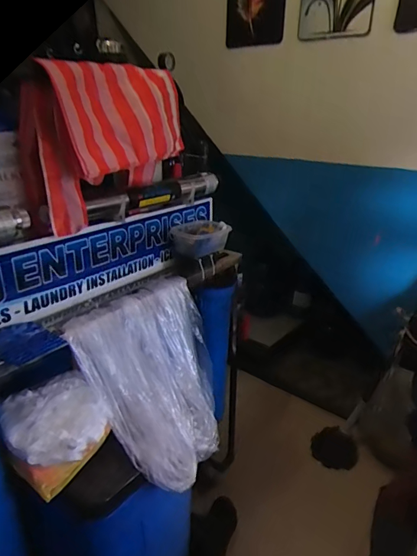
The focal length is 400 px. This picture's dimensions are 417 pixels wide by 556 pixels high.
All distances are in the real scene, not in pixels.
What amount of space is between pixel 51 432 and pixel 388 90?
1.743 meters

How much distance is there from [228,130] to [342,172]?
0.572 metres

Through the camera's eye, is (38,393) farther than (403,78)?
No

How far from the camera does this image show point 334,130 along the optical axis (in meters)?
1.795

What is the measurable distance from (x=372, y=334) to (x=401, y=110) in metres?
0.970

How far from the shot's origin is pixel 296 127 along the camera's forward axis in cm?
182.4

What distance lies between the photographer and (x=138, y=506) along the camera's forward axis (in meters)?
0.853

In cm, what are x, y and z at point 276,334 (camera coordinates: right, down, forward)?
(39.4, 33.2, 233.0)

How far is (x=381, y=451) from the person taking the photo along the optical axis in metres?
1.664

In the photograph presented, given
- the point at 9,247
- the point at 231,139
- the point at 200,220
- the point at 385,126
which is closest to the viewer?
the point at 9,247

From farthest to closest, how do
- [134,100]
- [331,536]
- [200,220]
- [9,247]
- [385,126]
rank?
[385,126]
[331,536]
[200,220]
[134,100]
[9,247]

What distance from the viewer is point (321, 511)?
5.235ft

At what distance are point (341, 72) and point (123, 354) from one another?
148.5 cm

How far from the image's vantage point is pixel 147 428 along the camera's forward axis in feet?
2.586

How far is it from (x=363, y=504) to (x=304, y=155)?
4.982ft

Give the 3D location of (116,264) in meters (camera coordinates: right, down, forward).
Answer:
(-0.223, -0.032, 0.963)

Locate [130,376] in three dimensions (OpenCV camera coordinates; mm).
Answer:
(-155, 196, 796)

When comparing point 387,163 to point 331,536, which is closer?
point 331,536

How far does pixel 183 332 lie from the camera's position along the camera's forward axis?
0.953 meters

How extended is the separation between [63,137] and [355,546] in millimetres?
1699

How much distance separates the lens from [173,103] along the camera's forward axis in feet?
2.988

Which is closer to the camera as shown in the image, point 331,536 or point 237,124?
point 331,536

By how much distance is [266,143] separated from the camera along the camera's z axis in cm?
190.6
